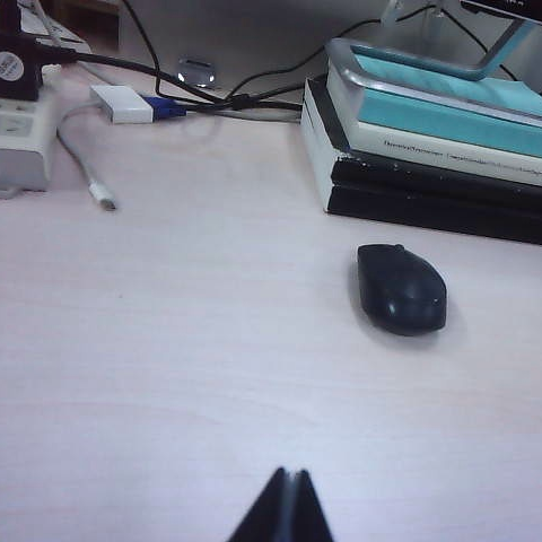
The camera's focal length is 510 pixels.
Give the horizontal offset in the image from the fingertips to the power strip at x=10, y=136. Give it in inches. Left: 8.7 inches
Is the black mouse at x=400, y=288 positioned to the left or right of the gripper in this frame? Right
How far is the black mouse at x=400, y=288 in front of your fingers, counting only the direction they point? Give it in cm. Approximately 22.5 centimetres
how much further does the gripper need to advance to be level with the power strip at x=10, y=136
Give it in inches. Approximately 11.4 inches
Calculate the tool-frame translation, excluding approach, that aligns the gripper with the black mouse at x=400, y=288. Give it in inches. Right: 1.8 inches, down: 3.7 inches
